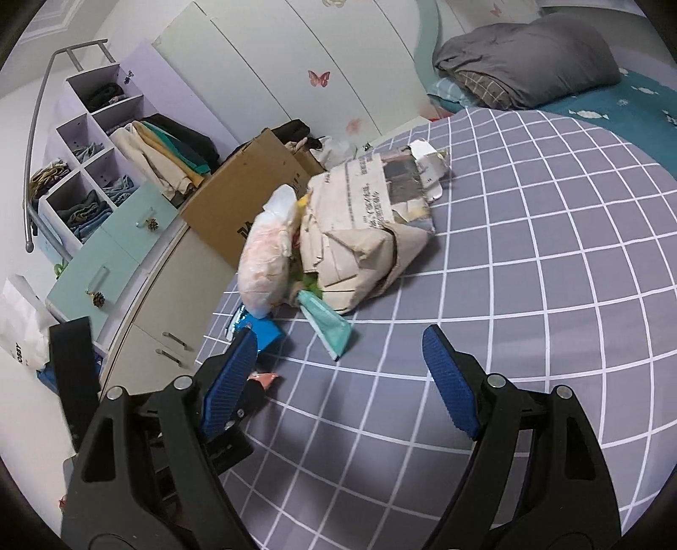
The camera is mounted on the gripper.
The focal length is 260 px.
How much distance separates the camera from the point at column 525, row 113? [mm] 226 mm.
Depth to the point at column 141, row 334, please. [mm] 636 mm.
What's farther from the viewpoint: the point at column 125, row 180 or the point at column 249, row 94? The point at column 249, row 94.
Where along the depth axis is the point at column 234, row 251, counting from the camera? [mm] 1076 mm.
